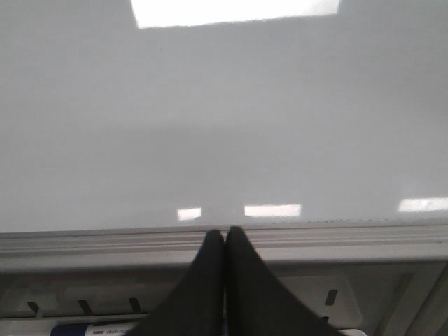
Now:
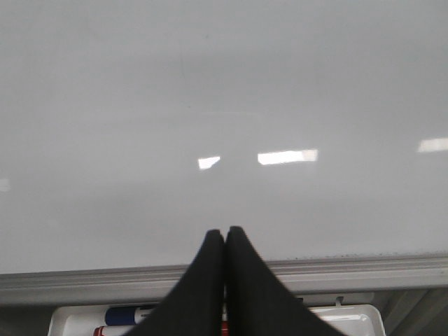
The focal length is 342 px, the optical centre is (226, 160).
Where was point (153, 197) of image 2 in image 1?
[115, 155]
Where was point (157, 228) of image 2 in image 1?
[116, 188]
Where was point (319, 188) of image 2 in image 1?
[300, 152]
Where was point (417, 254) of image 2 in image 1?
[410, 220]
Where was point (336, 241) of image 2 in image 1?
[319, 207]
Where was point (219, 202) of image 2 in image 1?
[190, 162]
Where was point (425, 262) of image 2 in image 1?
[419, 230]
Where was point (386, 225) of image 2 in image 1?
[374, 192]
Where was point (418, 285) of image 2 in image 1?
[414, 255]
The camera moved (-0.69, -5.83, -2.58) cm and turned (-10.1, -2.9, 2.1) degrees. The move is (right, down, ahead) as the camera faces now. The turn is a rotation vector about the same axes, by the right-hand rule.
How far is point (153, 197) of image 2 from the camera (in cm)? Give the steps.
Same point in image 1: (115, 155)
Lens distortion: small
With the camera's turn undone = (115, 155) rotated by (10.1, 2.9, -2.1) degrees = (131, 98)
Disparity in y = 98 - 197 = -99 px
Pixels from centre = 98 - 160 = -62 px
Depth = (focal length × move down - pixels from centre × move ahead) / disparity = (342 × (-5.83) - (-62) × (-2.58)) / (-99) = (-1993.86 - 159.96) / (-99) = -2153.82 / (-99) = 21.8 cm
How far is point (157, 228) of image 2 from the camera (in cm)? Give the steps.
Same point in image 1: (116, 188)
Lens distortion: small
With the camera's turn undone = (116, 188) rotated by (10.1, 2.9, -2.1) degrees = (135, 131)
Disparity in y = 131 - 228 = -97 px
Pixels from centre = 131 - 160 = -29 px
Depth = (focal length × move down - pixels from centre × move ahead) / disparity = (342 × (-5.83) - (-29) × (-2.58)) / (-97) = (-1993.86 - 74.82) / (-97) = -2068.68 / (-97) = 21.3 cm
